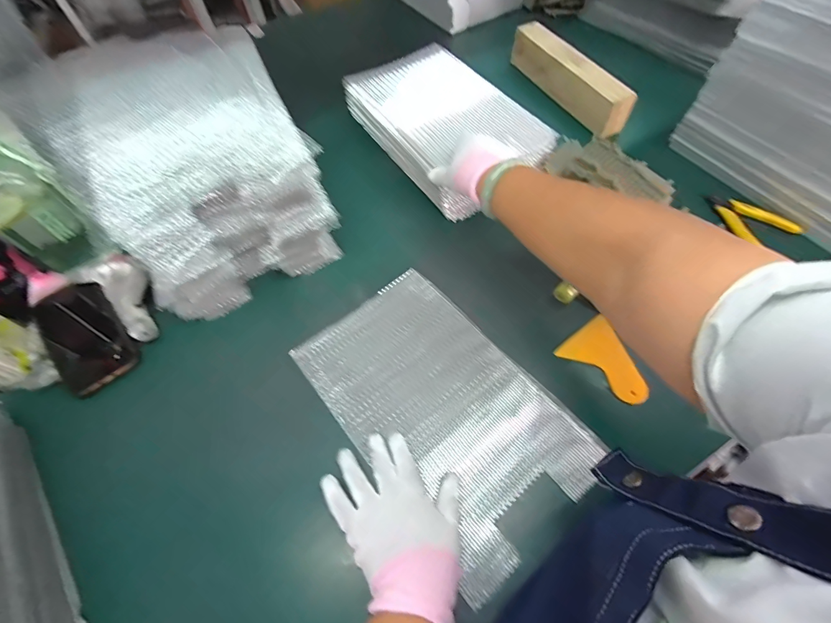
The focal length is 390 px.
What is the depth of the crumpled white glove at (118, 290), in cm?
51.2
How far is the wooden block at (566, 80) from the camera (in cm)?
68.9
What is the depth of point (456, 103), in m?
0.626
